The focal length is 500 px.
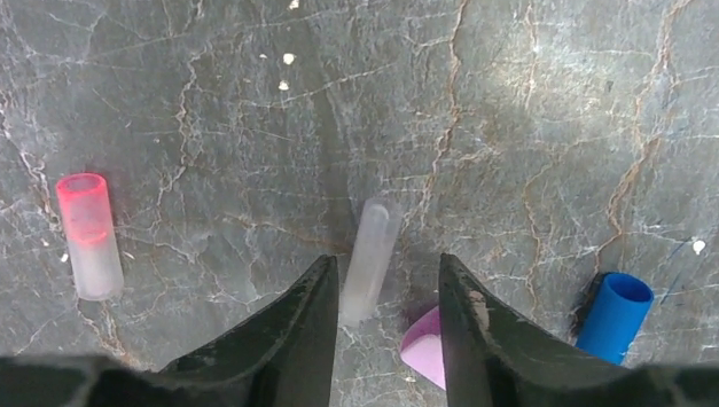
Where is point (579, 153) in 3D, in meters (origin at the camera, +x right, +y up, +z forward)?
(0.061, 0.014, 0.132)

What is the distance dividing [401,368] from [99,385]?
155 mm

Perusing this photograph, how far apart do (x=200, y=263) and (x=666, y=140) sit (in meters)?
0.143

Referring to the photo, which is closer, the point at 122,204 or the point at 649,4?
the point at 649,4

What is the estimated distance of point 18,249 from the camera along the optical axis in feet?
0.544

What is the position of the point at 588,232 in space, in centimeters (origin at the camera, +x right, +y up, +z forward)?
(6.9, -0.9, 14.4)

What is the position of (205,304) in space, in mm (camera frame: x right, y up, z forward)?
(-52, -34, 171)

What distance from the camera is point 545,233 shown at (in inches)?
5.75

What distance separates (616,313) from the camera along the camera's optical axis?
0.469 feet

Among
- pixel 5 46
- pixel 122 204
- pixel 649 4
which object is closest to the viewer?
pixel 649 4

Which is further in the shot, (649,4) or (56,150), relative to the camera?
(56,150)

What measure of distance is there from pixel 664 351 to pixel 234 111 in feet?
0.534

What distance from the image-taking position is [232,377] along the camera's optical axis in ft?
0.211

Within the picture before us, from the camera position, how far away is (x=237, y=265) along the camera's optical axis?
162mm

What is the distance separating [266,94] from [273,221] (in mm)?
40

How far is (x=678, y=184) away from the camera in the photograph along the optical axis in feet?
0.440

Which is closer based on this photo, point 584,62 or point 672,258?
point 584,62

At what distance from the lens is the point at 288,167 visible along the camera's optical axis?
14.2cm

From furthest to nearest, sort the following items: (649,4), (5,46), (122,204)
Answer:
(122,204)
(5,46)
(649,4)

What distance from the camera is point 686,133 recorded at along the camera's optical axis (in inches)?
4.99

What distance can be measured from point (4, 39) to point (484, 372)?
0.460 ft

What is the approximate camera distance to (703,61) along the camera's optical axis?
0.384ft
